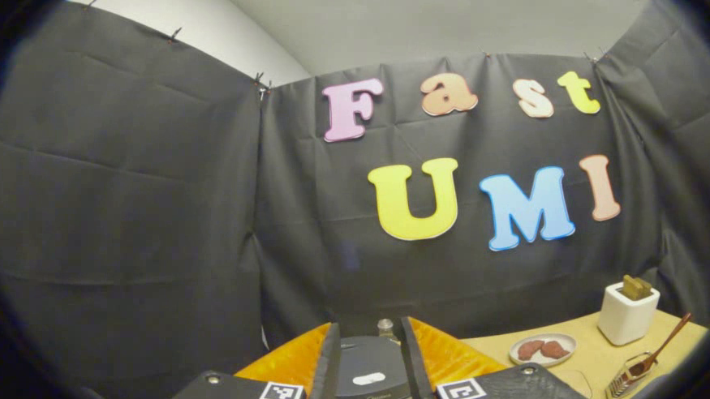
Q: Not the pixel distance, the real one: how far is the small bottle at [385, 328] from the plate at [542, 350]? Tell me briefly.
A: About 52.8 cm, straight-line.
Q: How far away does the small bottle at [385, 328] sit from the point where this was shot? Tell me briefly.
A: It's 67.5 cm away.
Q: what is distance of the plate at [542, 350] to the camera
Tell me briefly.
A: About 51.3 cm.
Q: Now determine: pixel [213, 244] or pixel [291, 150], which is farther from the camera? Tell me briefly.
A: The more distant is pixel [291, 150].
